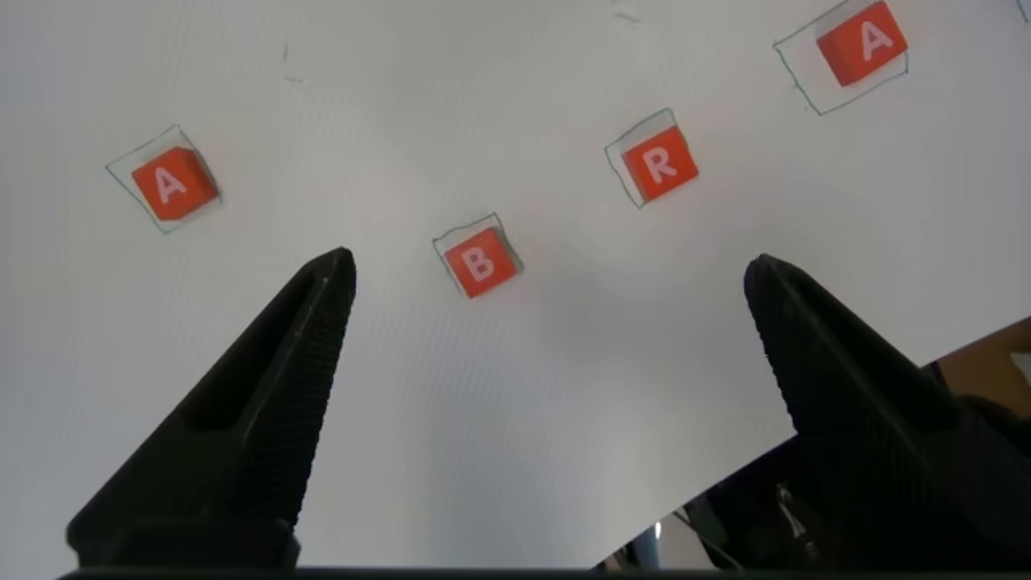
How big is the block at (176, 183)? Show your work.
Real size: about 3.5 cm
Endpoints: (145, 200), (203, 169)
Apparent size = sqrt((203 - 145)^2 + (200 - 169)^2) = 66 px
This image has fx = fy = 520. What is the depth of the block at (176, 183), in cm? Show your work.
Depth = focal length * real size / apparent size = 520 * 3.5 / 66 = 27.6 cm
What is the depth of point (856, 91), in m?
0.282
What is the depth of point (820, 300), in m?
0.101
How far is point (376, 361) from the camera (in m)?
0.306
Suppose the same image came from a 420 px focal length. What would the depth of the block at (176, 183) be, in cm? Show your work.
Depth = focal length * real size / apparent size = 420 * 3.5 / 66 = 22.3 cm
